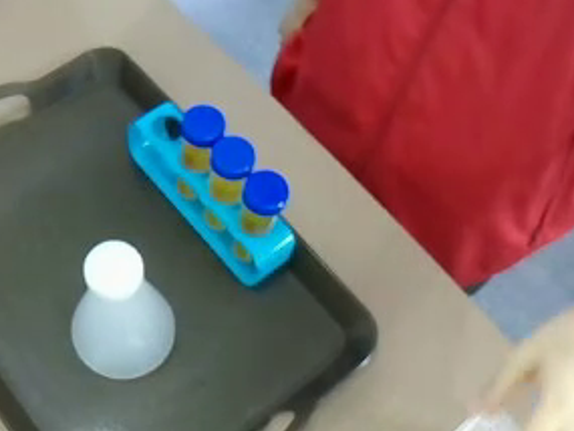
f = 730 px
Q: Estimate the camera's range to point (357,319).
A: 59.9 cm
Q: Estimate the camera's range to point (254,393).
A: 57.6 cm
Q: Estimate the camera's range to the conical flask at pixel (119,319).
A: 49.7 cm
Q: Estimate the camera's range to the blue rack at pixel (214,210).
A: 58.5 cm
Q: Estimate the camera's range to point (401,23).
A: 62.0 cm
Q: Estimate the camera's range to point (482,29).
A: 56.7 cm
